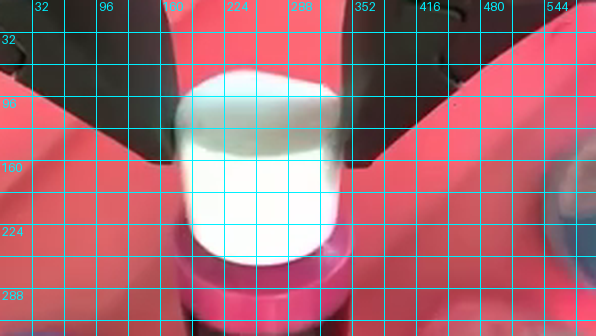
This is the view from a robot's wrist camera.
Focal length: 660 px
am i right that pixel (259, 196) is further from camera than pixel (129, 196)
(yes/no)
No
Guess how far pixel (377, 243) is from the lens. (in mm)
188
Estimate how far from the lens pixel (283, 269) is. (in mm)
112
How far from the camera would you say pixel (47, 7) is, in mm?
66
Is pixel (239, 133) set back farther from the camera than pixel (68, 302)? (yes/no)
No
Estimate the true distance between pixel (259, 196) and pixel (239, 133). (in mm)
10
